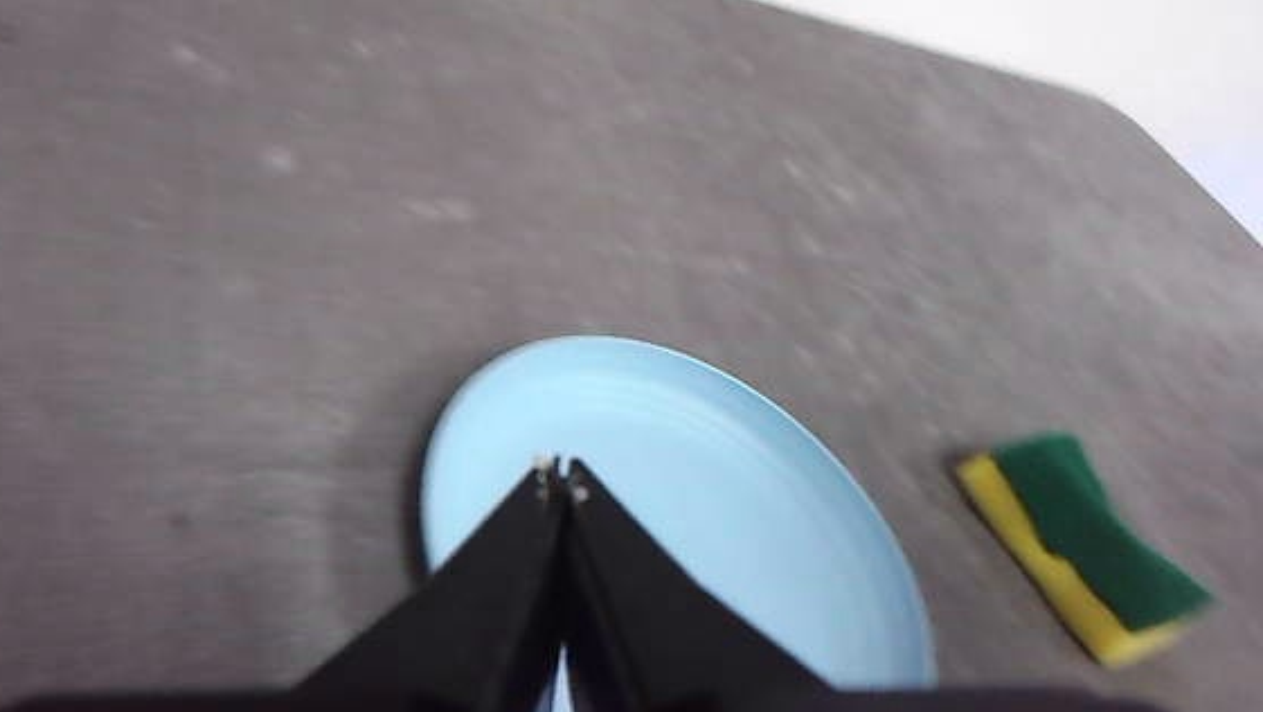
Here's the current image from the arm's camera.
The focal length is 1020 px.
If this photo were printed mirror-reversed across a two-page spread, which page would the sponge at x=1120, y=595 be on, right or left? left
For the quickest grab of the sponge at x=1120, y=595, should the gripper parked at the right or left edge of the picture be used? right
